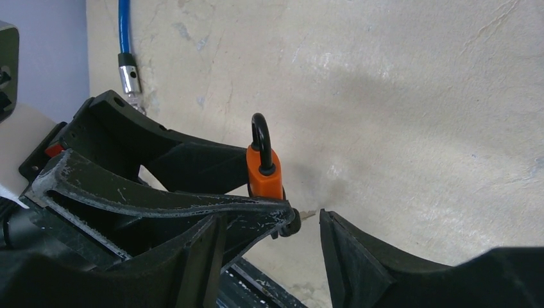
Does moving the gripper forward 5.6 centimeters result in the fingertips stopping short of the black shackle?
no

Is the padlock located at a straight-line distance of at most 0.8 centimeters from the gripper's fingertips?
no

